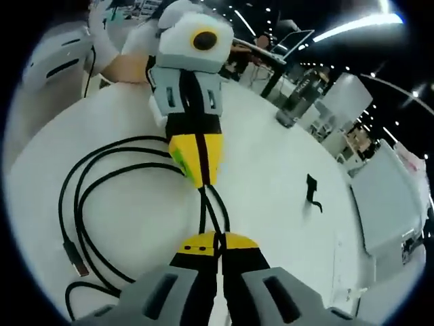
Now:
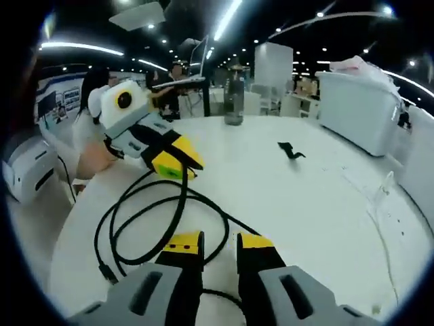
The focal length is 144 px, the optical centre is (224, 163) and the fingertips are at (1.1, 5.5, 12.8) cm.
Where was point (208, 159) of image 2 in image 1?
[236, 142]
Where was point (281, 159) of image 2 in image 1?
[300, 195]
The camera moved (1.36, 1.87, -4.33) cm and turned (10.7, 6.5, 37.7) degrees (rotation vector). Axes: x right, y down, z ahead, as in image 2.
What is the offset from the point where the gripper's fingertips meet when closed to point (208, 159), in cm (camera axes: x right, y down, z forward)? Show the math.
Same point in image 1: (236, 142)
Lens distortion: small
With the camera's turn undone = (236, 142) rotated by (-10.7, -6.5, -37.7) degrees = (214, 169)
Shift in y = 169 - 159 = 10 px
Pixels from centre = 169 - 163 = 6 px
Depth = (focal length * move down - pixels from centre * move ahead) / shift = (144 * 1.87 - 6 * (-4.33)) / 10 = (269.28 - (-25.98)) / 10 = 295.26 / 10 = 29.5 cm
Right of the camera = (x - centre x) * depth / focal length = (208 - 224) * 29.5 / 144 = -3.3 cm
Down from the camera = (y - centre y) * depth / focal length = (159 - 163) * 29.5 / 144 = -0.8 cm
Offset = (right, down, depth) - fingertips = (-3.3, -0.8, 29.5) - (1.1, 5.5, 12.8) = (-4.4, -6.3, 16.7) cm
If I closed now, would that point be between the fingertips? no
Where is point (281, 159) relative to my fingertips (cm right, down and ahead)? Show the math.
Same point in image 1: (300, 195)
Lens distortion: too large to triangulate
Depth ~ 29.9 cm
Right of the camera ~ 12.7 cm
Down from the camera ~ -0.9 cm
Offset = (right, down, depth) - fingertips = (12.7, -0.9, 29.9) - (1.1, 5.5, 12.8) = (11.6, -6.4, 17.1) cm
If I closed now, would that point be between the fingertips? no
